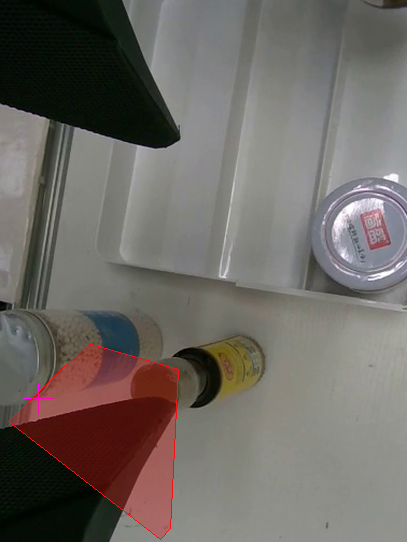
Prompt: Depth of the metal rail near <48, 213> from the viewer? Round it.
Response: 17 inches or so.

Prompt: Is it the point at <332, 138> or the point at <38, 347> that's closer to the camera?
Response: Looks like the point at <38, 347>.

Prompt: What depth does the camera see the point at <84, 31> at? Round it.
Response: Close to 3 inches.

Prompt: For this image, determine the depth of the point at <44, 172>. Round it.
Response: It's roughly 18 inches from the lens.

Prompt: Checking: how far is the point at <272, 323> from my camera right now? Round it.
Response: 13 inches or so.

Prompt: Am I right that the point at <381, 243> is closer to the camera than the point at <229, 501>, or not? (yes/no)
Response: yes

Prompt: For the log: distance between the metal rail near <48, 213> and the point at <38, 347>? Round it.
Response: Around 9 inches.

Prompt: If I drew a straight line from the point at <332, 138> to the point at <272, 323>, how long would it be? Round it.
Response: Just about 6 inches.

